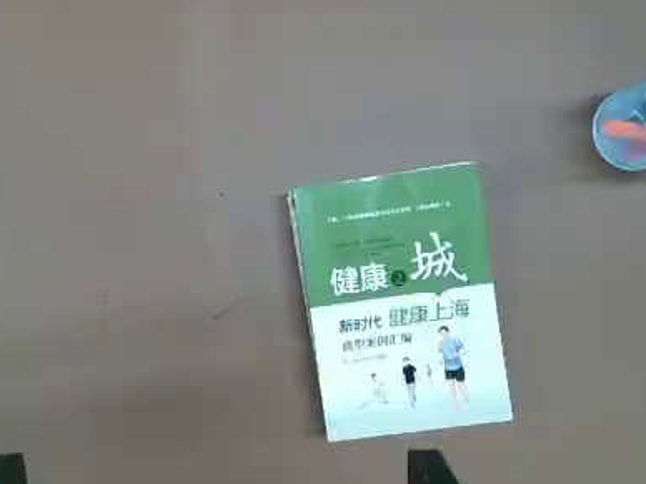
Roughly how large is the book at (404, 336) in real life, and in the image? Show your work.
True size ≈ 23.8 cm
Edge pixels: (382, 177), (418, 431)
Size in pixels = √((418 − 382)² + (431 − 177)²) = 257 px
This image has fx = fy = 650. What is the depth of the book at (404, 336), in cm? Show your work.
Depth = focal length × true size ÷ size in pixels = 650 × 23.8 ÷ 257 = 60.2 cm
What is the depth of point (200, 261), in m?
0.641
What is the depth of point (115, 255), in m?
0.643
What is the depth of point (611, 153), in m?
0.627
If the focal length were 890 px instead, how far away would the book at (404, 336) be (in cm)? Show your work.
Depth = focal length × true size ÷ size in pixels = 890 × 23.8 ÷ 257 = 82.4 cm
